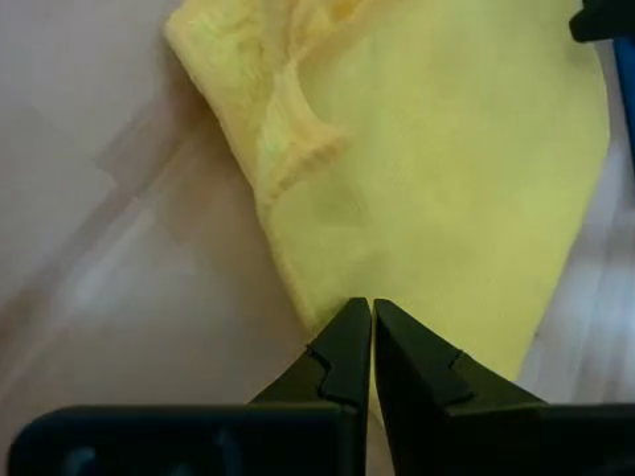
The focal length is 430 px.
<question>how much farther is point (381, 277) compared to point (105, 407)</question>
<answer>8.1 cm</answer>
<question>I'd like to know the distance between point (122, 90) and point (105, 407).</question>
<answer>6.1 cm</answer>
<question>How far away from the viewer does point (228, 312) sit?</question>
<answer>8.9 cm</answer>
